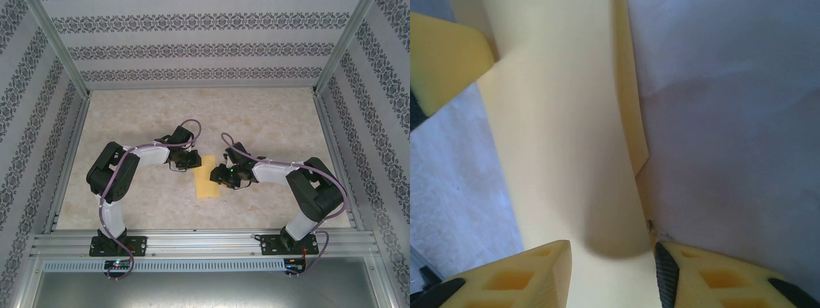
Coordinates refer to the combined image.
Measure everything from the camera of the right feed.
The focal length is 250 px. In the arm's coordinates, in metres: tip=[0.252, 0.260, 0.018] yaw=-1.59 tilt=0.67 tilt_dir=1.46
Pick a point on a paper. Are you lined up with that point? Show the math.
Paper: pixel (558, 128)
Where the gripper would land if lowered vertically: (629, 240)
Gap right in the image ≈ -0.036 m
Gap up in the image ≈ 0.039 m
Image right, in the arm's axes = (cos(yaw), sin(yaw)) = (cos(-1.59), sin(-1.59)) = (-0.019, -1.000)
Image up, in the arm's axes = (-sin(yaw), cos(yaw)) = (1.000, -0.019)
Move = gap right × image right + gap up × image up = -0.036 × (-0.019, -1.000) + 0.039 × (1.000, -0.019) = (0.040, 0.035) m
Goal = tip + move = (0.252, 0.260) + (0.040, 0.035) = (0.292, 0.295) m
Distance to move = √(0.040² + 0.035²) = 0.053 m
Lined up (within 0.02 m)? 0.053 ≥ 0.02, so no
